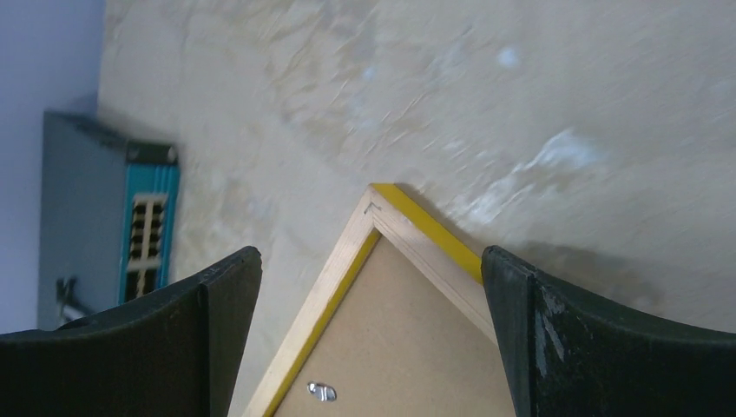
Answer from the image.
Input: Say the depth of the spot at (272,338). Measure in m. Answer in JSON.
Output: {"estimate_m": 0.264}
Input: Compared with the spot at (69,62), is the spot at (252,105) closer to the camera? Answer in JSON.
Output: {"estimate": true}
Input: What's the camera's distance to the spot at (152,321) (m)? Answer in JSON.
Output: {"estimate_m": 0.077}
Input: How much distance separates the camera from the spot at (372,277) (m)? Answer in JSON.
Output: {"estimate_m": 0.204}
Input: How far does the spot at (131,30) lie from the point of view of this shot (m)? Answer in JSON.
Output: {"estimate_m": 0.399}
Input: Work out how far the spot at (505,160) is from the camera's viewpoint. Measure in m. Answer in JSON.
Output: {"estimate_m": 0.157}
